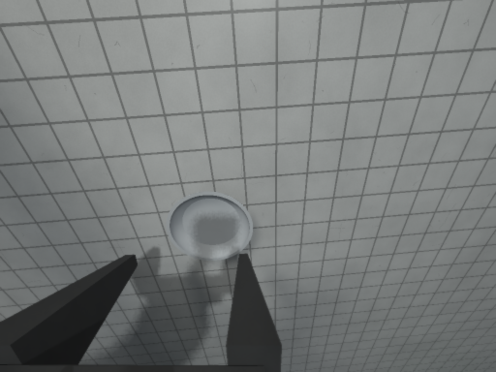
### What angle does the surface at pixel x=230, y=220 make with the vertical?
90 degrees.

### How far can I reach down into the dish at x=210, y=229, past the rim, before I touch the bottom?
0.9 cm.

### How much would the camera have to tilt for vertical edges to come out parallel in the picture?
64 degrees.

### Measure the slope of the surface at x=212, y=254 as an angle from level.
49 degrees.

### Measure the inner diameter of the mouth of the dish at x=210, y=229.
7.1 cm.

